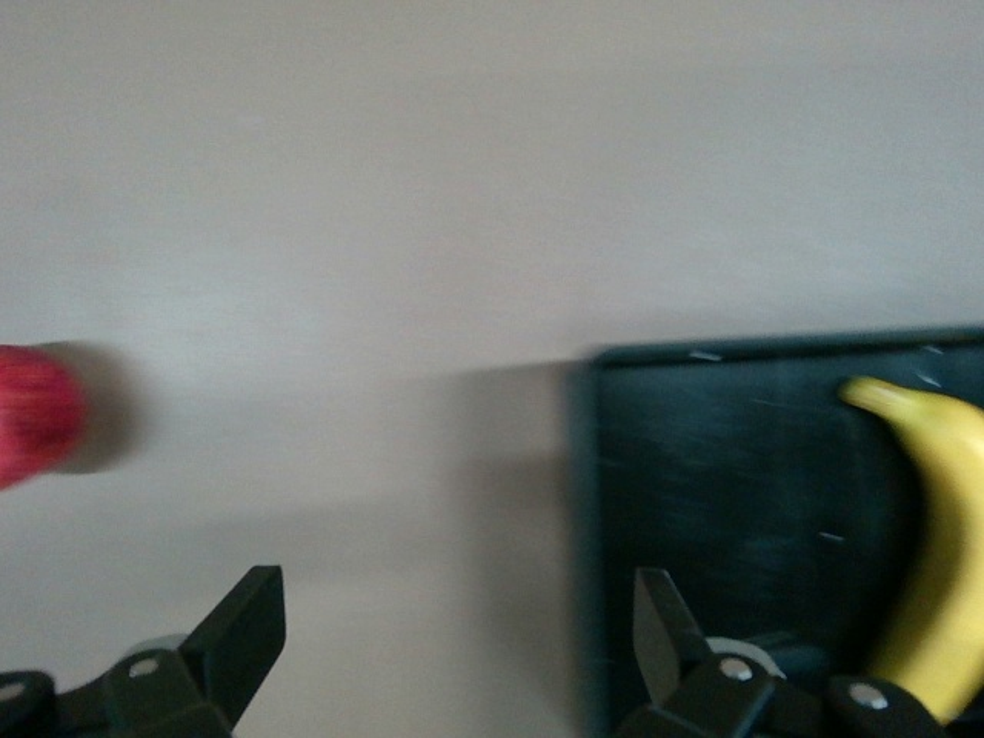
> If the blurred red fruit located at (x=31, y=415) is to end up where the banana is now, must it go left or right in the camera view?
right
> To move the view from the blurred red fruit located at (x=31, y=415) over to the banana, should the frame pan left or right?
right
